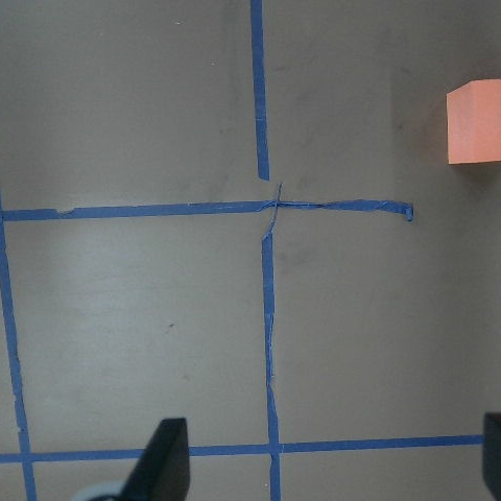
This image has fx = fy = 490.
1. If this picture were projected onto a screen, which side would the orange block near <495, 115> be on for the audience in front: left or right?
Right.
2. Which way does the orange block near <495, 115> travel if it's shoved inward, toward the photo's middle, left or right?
Left.
